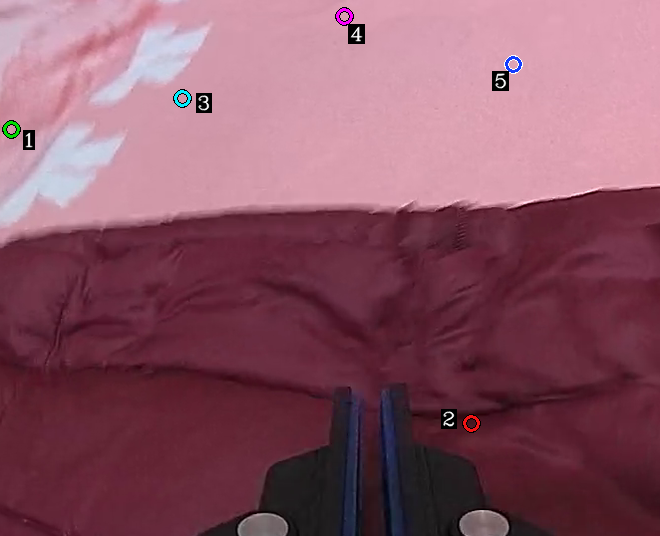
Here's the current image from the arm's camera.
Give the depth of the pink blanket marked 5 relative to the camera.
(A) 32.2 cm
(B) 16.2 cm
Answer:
A
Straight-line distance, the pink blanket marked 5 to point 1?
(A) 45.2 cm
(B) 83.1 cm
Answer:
A
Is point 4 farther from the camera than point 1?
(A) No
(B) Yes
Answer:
A
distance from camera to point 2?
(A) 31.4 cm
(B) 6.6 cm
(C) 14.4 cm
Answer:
C
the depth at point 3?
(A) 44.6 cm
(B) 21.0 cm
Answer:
A
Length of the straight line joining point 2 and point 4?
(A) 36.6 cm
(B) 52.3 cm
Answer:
A
